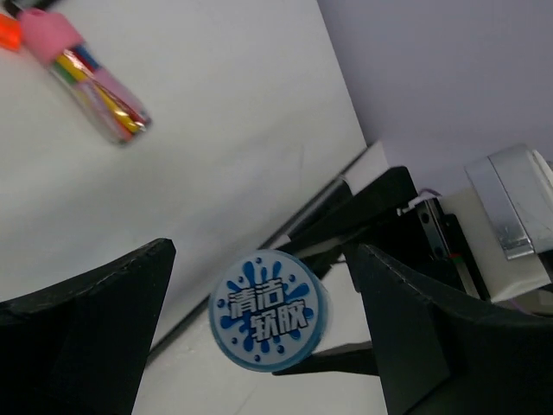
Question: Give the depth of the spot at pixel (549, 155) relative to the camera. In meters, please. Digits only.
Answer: 0.608

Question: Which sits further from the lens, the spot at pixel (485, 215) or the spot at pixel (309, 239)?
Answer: spot at pixel (309, 239)

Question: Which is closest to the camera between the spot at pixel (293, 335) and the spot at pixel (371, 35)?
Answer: spot at pixel (293, 335)

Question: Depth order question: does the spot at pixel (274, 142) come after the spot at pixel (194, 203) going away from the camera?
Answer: yes

